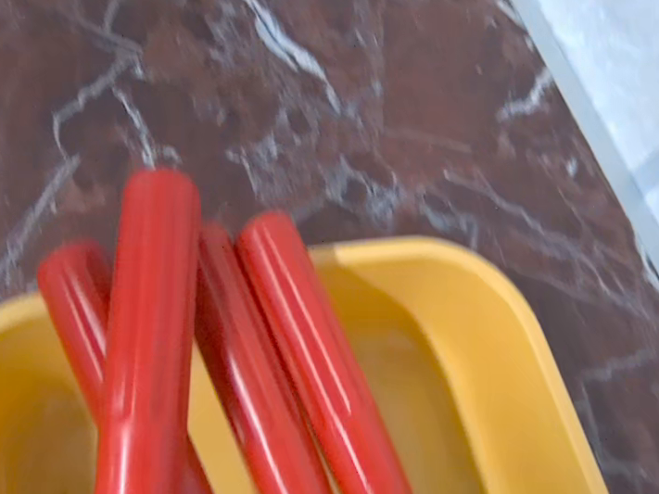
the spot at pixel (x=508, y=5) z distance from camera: 473mm
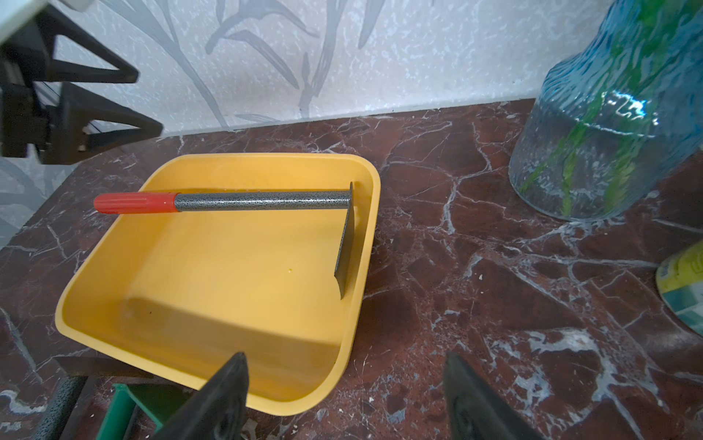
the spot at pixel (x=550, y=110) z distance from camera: 227mm
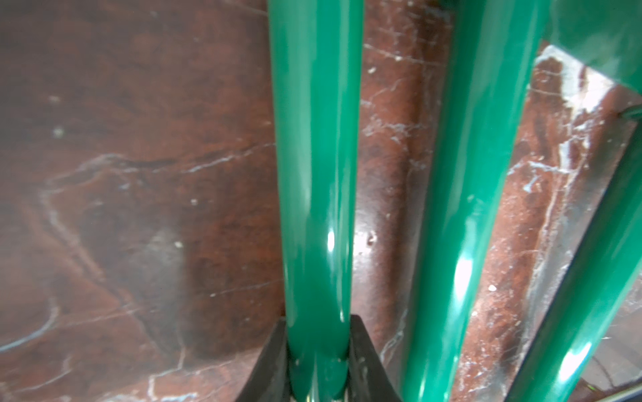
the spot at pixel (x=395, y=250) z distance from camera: 103mm
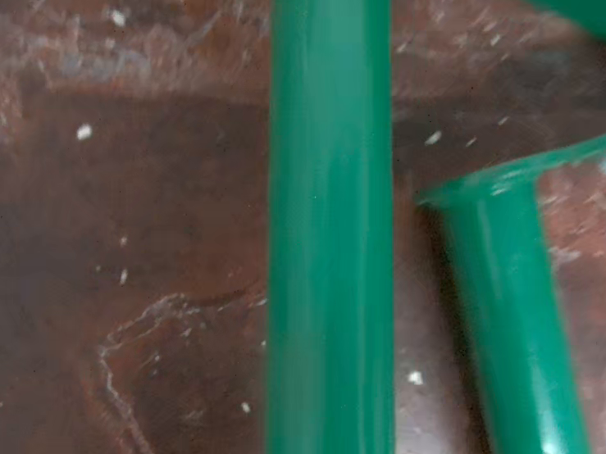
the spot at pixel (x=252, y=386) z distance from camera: 134mm
